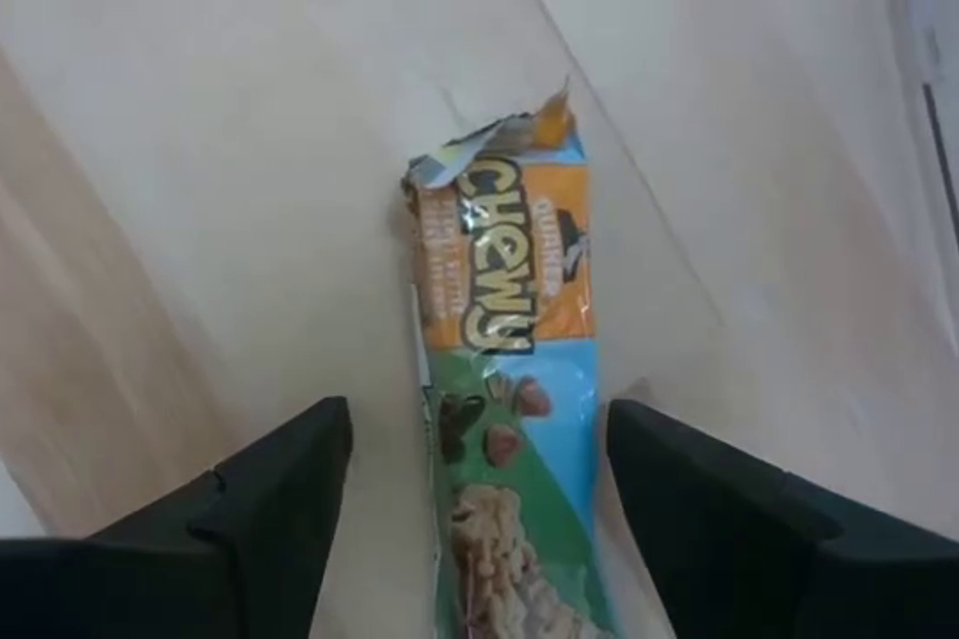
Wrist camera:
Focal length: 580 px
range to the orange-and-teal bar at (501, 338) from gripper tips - 0.8 inches
